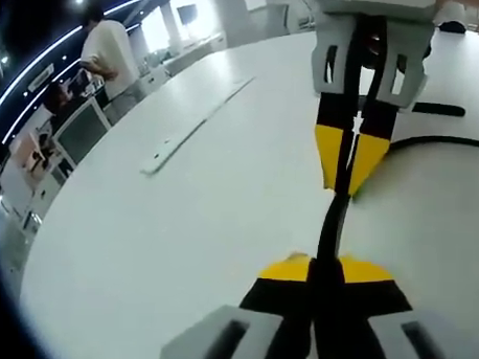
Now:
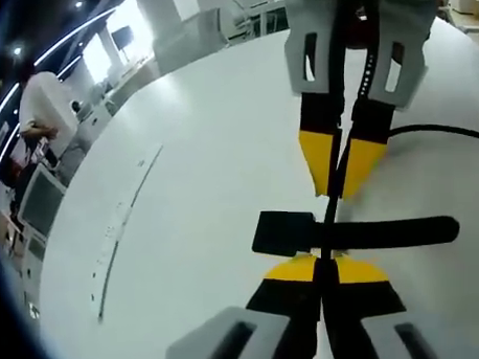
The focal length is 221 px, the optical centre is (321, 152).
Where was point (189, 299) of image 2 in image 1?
[284, 131]
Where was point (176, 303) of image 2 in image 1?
[269, 135]
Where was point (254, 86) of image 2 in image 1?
hidden
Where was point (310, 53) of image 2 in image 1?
moved
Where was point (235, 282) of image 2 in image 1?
hidden
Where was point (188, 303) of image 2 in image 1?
[282, 133]
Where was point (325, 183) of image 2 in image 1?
moved
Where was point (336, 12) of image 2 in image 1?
moved
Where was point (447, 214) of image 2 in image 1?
[459, 106]
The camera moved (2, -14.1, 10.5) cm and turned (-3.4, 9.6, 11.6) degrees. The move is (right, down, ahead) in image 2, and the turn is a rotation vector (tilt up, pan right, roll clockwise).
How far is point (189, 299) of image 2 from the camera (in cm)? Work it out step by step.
Same point in image 1: (284, 131)
Lens distortion: too large to triangulate
Depth by eye ≈ 12.2 cm
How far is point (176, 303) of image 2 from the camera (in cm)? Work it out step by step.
Same point in image 1: (269, 135)
Lens distortion: too large to triangulate
Depth by eye ≈ 12.0 cm
